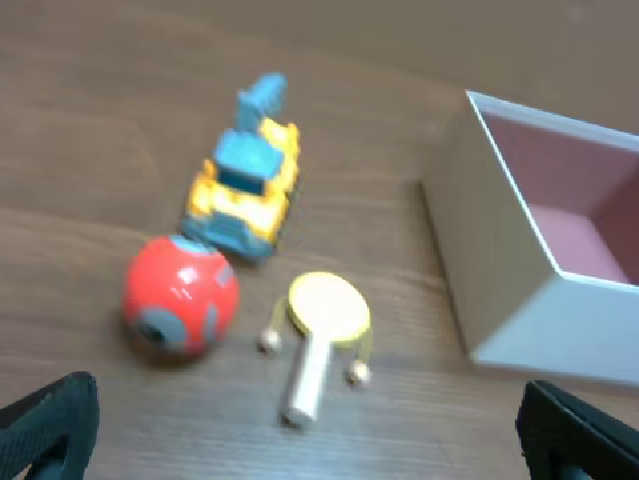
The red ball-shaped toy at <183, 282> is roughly 53 mm across.
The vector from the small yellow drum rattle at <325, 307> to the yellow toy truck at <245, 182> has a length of 91 mm.
